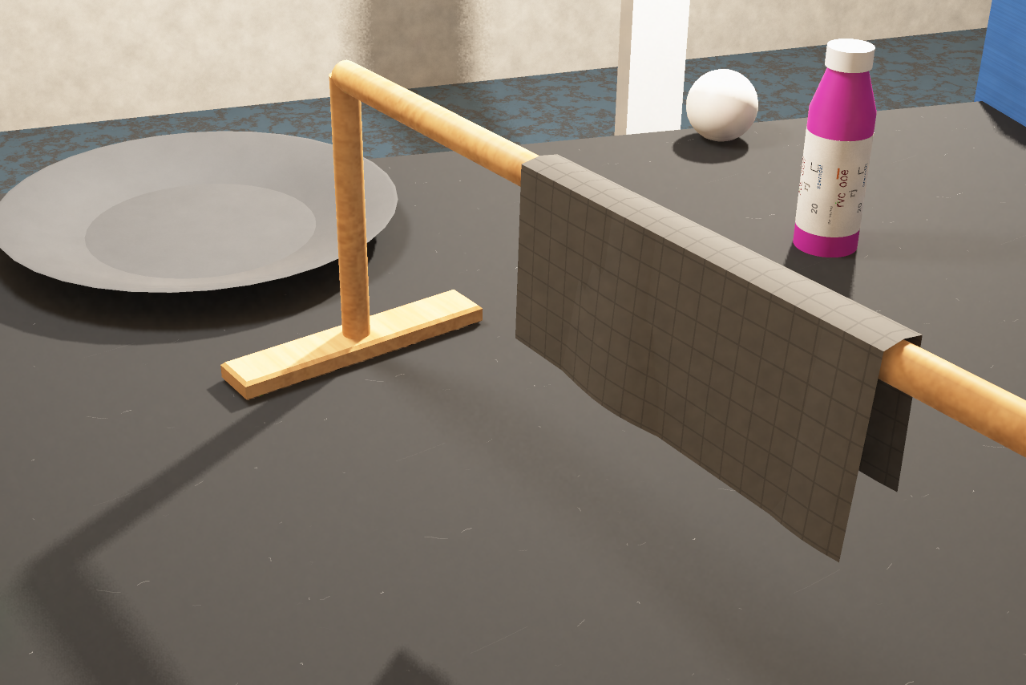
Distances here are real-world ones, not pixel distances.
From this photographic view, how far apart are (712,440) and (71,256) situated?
0.52m

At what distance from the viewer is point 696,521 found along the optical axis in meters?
0.69

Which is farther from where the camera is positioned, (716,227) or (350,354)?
(716,227)

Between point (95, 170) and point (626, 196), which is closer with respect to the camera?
point (626, 196)

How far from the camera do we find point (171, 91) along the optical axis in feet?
11.68

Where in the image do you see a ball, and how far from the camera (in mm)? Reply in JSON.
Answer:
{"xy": [721, 105], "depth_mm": 1104}

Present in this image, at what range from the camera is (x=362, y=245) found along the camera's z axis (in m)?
0.80

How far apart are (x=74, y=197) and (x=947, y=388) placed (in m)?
0.70

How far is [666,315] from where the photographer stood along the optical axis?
22.51 inches

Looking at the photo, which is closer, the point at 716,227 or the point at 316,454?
the point at 316,454

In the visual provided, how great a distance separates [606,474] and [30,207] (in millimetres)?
475

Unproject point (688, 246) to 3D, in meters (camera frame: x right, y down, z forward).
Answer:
(0.068, -0.037, 0.555)

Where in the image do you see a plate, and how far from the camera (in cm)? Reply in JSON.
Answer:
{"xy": [185, 212], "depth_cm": 99.8}

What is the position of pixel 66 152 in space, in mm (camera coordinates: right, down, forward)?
(-1052, -446, 3347)

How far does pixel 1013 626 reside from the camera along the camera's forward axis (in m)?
0.63

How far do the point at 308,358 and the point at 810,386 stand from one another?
36.5 centimetres

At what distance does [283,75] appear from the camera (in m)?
3.64

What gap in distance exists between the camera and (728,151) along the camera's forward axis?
1.12 meters

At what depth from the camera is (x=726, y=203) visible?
40.69 inches
